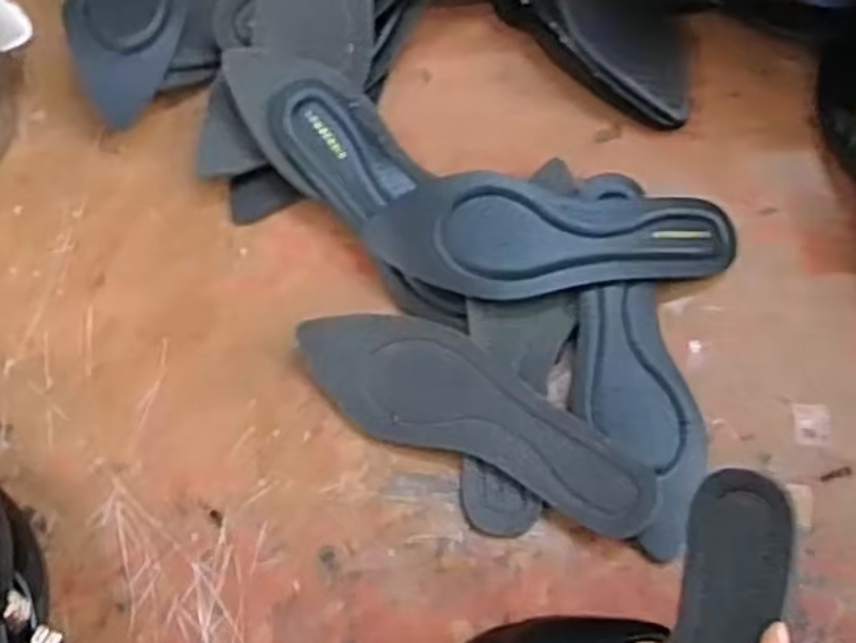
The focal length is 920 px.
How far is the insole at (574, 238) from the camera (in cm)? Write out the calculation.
Edges: (364, 238), (736, 238)
Physical size ≈ 23.3 cm
Size in the image = 736 − 364 = 372 px
Depth = focal length × physical size ÷ size in the image = 920 × 23.3 ÷ 372 = 57.6 cm
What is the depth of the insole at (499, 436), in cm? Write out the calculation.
Edges: (317, 319), (623, 539)
Physical size ≈ 22.8 cm
Size in the image = √((623 − 317)² + (539 − 319)²) = 377 px
Depth = focal length × physical size ÷ size in the image = 920 × 22.8 ÷ 377 = 55.6 cm
